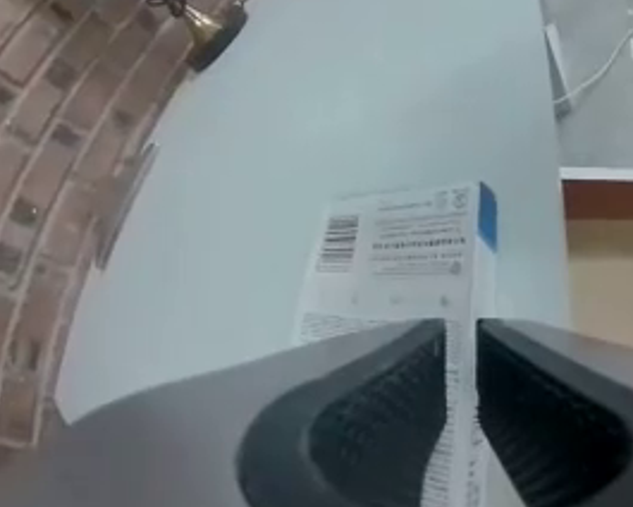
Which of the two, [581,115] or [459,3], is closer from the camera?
[459,3]

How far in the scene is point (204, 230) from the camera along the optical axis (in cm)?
33.2

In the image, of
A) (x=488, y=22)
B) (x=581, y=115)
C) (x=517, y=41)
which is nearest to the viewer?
(x=517, y=41)

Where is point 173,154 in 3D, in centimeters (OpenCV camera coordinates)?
(-18.9, -11.7, 47.4)

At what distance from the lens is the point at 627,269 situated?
0.291 metres

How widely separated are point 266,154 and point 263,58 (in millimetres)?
176

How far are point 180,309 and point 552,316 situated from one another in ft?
0.909

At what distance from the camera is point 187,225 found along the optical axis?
0.361 m

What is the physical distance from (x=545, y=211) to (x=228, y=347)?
210mm

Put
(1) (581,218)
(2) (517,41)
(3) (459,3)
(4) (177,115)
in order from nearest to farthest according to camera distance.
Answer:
(2) (517,41), (3) (459,3), (1) (581,218), (4) (177,115)

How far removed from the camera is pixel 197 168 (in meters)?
0.399

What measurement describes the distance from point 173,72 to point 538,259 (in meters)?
0.686

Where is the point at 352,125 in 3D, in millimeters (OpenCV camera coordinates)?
(21, -86, 239)

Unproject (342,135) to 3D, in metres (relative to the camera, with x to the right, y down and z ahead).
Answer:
(0.015, -0.080, 0.243)

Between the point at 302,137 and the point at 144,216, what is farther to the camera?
the point at 144,216

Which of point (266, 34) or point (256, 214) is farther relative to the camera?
point (266, 34)

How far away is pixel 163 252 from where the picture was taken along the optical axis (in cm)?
37.7

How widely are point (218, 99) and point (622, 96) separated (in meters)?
0.973

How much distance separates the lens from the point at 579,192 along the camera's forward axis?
0.888 ft

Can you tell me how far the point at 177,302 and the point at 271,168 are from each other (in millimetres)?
135

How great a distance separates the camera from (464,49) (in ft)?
0.619

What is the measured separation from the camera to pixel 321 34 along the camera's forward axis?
330 mm

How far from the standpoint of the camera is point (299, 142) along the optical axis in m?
0.277
